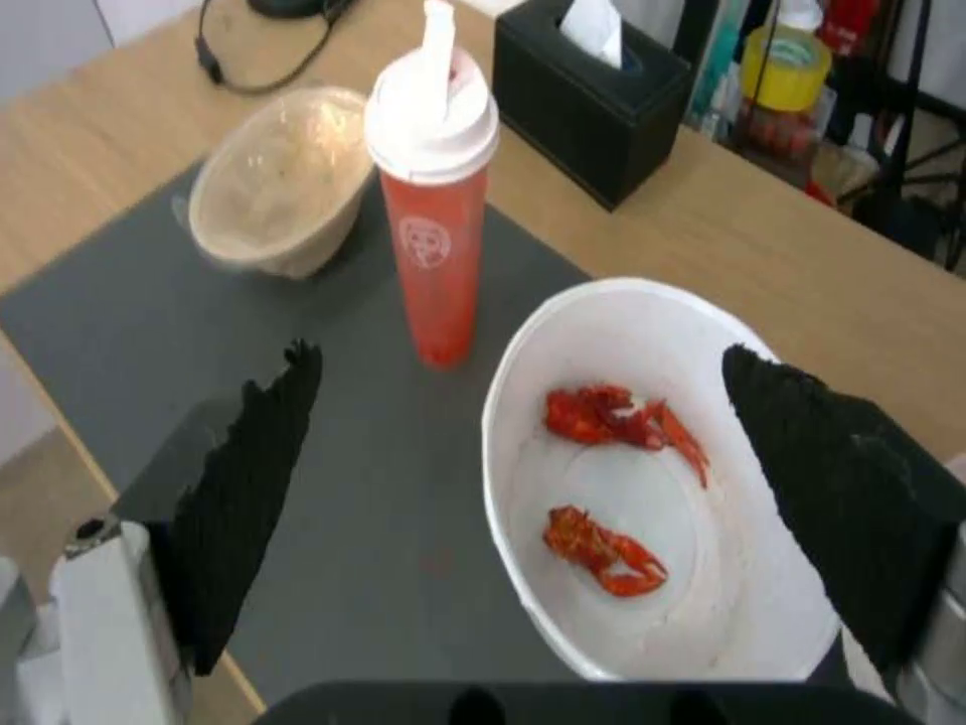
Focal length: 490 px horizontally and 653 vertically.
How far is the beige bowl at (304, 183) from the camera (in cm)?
48.4
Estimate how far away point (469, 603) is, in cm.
35.7
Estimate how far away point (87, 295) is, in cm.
46.4
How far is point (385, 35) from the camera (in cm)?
72.2
